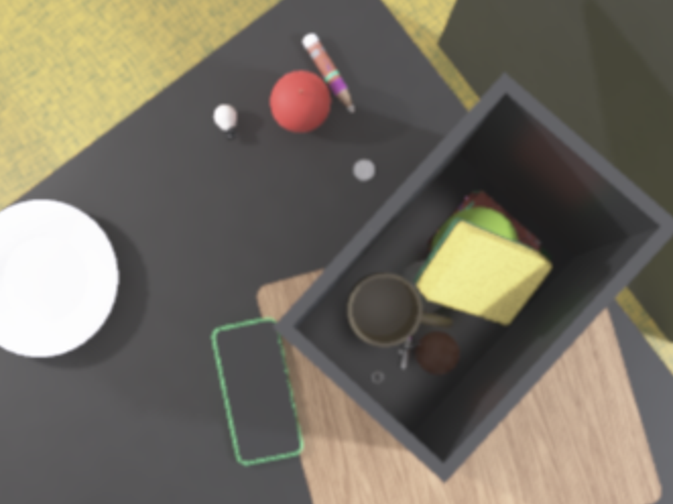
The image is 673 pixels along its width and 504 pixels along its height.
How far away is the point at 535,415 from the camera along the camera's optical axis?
90.6cm

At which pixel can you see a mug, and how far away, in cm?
[387, 309], 86.0 cm

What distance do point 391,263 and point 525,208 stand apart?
160 millimetres

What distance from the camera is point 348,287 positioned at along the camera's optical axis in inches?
35.91

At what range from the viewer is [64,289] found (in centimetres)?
89.8

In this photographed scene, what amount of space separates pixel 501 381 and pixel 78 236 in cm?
49.6

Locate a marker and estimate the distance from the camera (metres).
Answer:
[328, 70], 0.931 metres

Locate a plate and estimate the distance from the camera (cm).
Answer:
[39, 277], 89.9 cm

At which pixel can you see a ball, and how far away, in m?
[438, 352], 0.860 m

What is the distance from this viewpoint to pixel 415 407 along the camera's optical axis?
898 mm

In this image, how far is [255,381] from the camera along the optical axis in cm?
88.9

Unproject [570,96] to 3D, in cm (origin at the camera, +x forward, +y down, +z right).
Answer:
(140.9, -26.0, 39.2)

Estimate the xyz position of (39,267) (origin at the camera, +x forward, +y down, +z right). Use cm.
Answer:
(90.0, 1.7, -34.5)

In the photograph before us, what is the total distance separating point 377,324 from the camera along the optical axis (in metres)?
0.860

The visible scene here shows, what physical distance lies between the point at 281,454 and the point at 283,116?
37.7cm

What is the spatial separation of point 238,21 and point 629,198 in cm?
122.5

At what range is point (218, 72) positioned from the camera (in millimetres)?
941

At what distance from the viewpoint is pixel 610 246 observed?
0.810m
